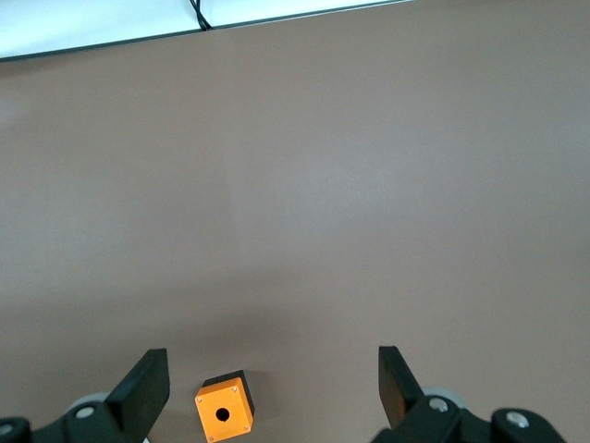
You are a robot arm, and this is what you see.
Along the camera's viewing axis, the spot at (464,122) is 24.4 inches out.
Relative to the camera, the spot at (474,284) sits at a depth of 24.4 inches.
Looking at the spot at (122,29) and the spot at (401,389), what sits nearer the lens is the spot at (401,389).
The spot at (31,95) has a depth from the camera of 24.7 inches.
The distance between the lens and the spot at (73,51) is 24.7 inches.
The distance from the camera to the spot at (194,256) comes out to 24.6 inches.
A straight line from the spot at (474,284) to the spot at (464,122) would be 11.2 inches long.
